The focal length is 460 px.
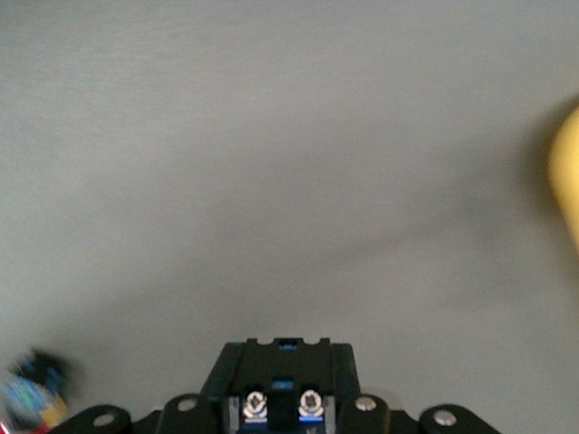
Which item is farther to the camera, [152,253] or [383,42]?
[152,253]

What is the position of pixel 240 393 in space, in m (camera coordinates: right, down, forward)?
(-0.014, 0.050, 0.130)

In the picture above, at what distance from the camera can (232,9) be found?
23.7 centimetres

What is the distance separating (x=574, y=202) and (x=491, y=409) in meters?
0.181

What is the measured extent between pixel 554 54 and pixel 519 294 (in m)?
0.145

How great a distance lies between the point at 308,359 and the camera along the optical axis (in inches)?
5.56

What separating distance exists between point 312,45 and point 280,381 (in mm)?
175

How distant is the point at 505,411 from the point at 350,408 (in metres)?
0.270

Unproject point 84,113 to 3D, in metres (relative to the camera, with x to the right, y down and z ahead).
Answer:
(-0.121, -0.061, 0.273)

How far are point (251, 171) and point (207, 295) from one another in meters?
0.099

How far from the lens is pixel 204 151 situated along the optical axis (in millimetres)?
273

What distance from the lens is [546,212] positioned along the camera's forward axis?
10.13 inches

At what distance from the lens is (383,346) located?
31.5 cm

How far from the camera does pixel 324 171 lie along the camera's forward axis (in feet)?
0.877

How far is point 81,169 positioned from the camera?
0.951ft

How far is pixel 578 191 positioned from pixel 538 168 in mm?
33

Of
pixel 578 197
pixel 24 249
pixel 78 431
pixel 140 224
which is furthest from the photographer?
pixel 24 249

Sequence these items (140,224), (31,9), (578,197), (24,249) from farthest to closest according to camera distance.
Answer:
(24,249), (140,224), (31,9), (578,197)

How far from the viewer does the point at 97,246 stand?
12.31 inches

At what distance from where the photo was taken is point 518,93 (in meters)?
0.232

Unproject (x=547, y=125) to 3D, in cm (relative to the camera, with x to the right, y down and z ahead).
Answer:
(13.8, -4.9, 23.7)

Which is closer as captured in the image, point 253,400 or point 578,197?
point 253,400
